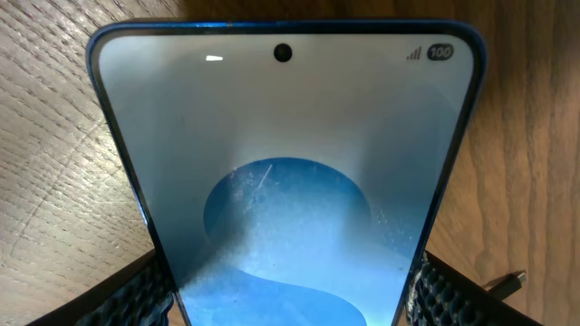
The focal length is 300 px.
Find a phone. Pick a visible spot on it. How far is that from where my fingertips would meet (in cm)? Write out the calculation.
Where the fingertips would meet: at (289, 267), depth ≈ 9.5 cm
Phone: at (288, 122), depth ≈ 6.2 cm
Ahead = object depth - fingertip depth = 6.2 - 9.5 = -3.3 cm
Right of the fingertips ≈ 0.0 cm
Down from the fingertips ≈ -4.2 cm
Distance = sqrt(ahead^2 + right^2 + down^2) = sqrt((-3.3)^2 + 0.0^2 + (-4.2)^2) = 5.3 cm
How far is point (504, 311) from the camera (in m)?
0.059
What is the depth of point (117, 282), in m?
0.069
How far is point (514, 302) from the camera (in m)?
0.241
